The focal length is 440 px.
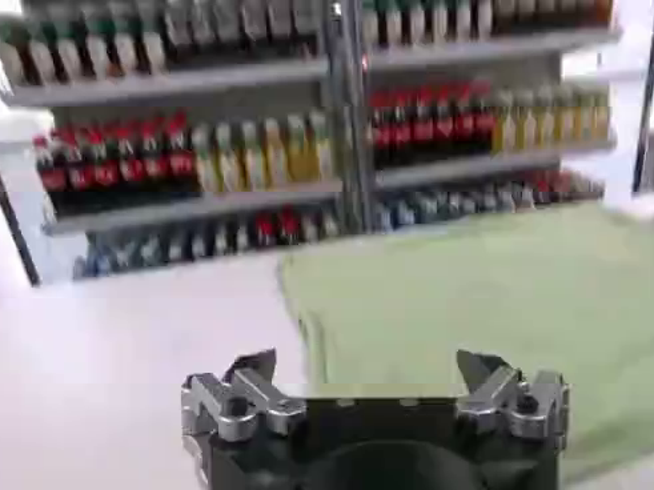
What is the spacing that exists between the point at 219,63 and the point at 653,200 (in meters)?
0.96

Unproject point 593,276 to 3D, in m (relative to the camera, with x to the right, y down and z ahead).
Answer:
(0.280, 0.033, 0.450)

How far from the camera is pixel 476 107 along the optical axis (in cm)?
127.2

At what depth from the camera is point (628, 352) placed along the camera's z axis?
0.34m

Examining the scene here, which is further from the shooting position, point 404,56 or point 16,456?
point 404,56

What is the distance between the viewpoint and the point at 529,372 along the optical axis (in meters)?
0.33

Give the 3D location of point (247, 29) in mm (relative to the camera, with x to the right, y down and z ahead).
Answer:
(-192, -519, 1070)

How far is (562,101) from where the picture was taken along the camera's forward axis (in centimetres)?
127.7

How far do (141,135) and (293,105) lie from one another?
40.9 centimetres

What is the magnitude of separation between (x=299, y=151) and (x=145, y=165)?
399 mm

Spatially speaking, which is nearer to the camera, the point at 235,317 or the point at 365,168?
the point at 235,317

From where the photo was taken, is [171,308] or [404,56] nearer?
[171,308]

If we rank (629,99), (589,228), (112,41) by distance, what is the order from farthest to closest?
(629,99) > (112,41) > (589,228)

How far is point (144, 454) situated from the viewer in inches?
11.95

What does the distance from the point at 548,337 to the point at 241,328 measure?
0.28 metres

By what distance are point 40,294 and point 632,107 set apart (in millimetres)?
2636

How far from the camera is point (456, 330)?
389mm

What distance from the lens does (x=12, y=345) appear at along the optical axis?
452 mm

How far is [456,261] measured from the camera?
1.659ft

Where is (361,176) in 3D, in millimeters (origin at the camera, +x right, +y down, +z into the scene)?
(99, -194, 1248)

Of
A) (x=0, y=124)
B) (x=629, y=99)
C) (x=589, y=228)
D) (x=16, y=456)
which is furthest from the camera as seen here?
(x=629, y=99)

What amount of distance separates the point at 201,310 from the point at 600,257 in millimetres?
444

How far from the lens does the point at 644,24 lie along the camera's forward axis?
204.2cm
